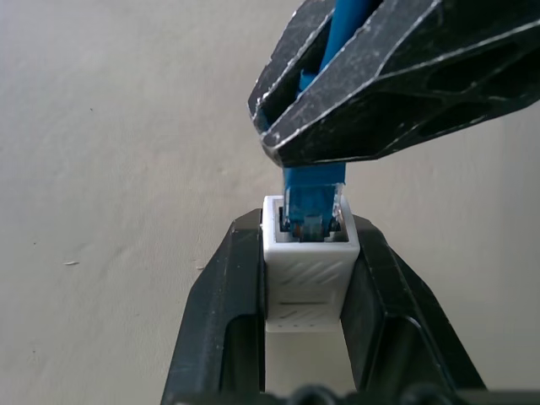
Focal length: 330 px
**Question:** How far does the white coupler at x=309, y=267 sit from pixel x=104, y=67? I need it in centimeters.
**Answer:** 10.2 cm

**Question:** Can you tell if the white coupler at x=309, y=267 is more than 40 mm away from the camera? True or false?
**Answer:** true

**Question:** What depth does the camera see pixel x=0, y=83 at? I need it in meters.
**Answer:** 0.106 m

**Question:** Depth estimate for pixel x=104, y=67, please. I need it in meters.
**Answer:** 0.116 m

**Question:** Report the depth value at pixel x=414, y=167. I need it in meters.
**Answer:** 0.124 m

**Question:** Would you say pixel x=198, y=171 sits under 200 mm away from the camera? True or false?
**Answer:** true

